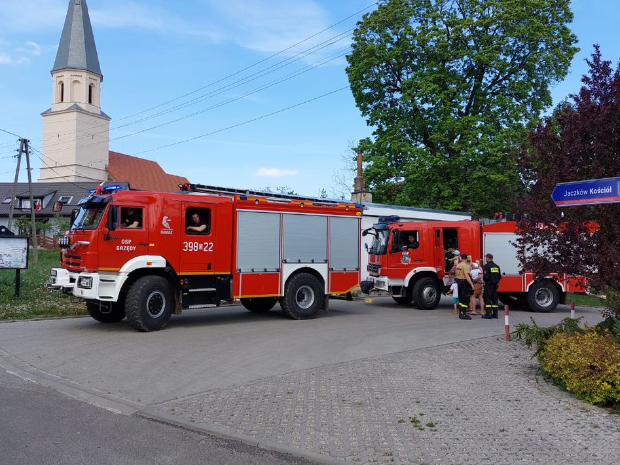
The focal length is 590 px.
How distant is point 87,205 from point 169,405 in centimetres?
685

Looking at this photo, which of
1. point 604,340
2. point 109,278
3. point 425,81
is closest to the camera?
point 604,340

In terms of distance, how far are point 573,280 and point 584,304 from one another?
11.1m

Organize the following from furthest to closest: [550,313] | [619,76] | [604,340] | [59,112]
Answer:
[59,112] > [550,313] > [619,76] > [604,340]

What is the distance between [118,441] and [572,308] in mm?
11714

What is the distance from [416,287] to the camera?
17120 millimetres

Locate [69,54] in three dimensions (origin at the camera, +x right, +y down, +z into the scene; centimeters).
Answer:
(-2997, -2219, 7361)

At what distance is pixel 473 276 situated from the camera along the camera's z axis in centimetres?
1535

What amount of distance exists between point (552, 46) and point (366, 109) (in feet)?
29.3

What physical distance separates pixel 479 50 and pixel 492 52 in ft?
2.14

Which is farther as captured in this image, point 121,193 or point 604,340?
point 121,193

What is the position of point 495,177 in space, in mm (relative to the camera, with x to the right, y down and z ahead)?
(7919, -2327, 25174)

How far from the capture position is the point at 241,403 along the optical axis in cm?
661

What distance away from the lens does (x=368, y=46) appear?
27793 mm

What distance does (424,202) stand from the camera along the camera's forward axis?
2752 centimetres

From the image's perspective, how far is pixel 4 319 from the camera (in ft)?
44.2

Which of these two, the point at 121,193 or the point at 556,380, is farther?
the point at 121,193

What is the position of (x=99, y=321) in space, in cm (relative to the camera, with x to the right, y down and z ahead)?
(-478, 203, 1346)

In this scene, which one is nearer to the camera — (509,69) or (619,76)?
(619,76)

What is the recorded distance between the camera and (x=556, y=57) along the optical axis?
1046 inches

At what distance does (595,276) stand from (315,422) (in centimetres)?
526

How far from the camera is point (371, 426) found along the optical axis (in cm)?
574

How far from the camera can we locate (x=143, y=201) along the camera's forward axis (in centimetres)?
1225
